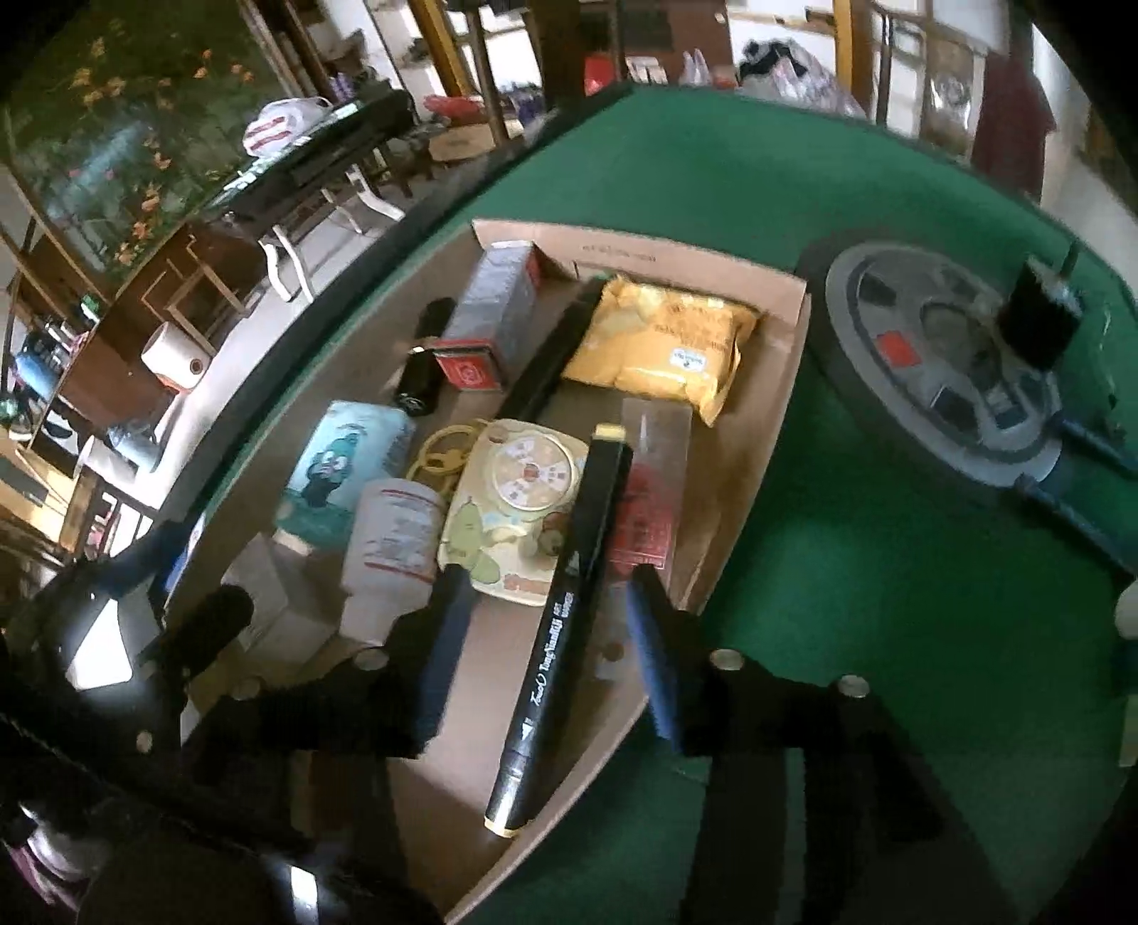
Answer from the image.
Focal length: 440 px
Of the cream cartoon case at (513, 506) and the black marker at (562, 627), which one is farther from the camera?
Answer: The cream cartoon case.
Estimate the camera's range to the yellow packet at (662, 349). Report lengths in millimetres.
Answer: 167mm.
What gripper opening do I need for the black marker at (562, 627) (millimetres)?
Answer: 15mm.
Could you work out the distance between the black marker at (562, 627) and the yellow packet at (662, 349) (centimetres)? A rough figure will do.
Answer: 11cm.
